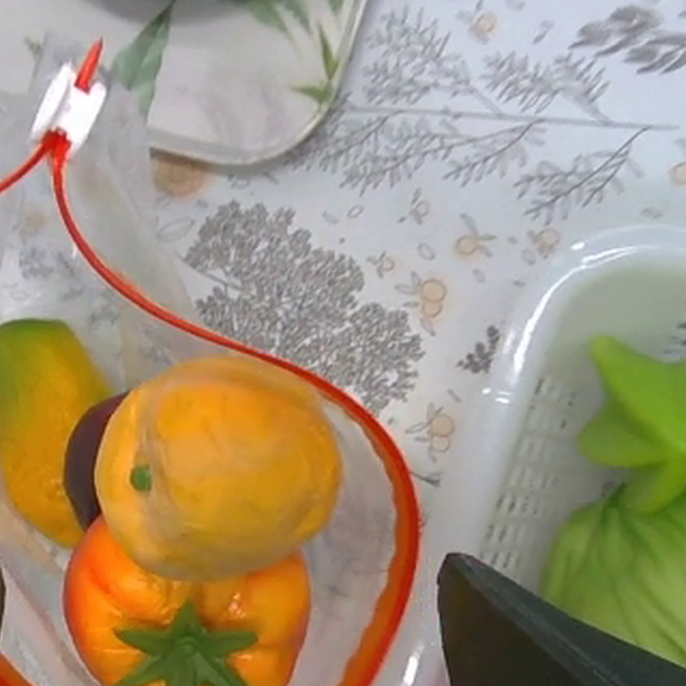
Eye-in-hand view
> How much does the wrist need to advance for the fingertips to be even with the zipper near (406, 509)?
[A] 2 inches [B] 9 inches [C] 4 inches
A
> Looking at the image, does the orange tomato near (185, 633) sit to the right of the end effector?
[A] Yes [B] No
B
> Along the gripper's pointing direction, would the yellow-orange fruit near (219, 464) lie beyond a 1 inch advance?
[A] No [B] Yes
B
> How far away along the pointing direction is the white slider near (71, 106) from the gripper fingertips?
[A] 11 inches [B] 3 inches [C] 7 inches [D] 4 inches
B
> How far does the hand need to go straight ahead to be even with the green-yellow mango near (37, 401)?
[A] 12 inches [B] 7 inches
B
